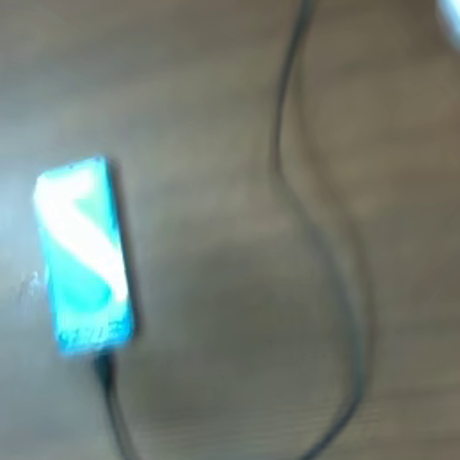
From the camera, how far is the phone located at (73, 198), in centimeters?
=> ~47.4 cm
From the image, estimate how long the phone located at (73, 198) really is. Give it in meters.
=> ~0.152 m
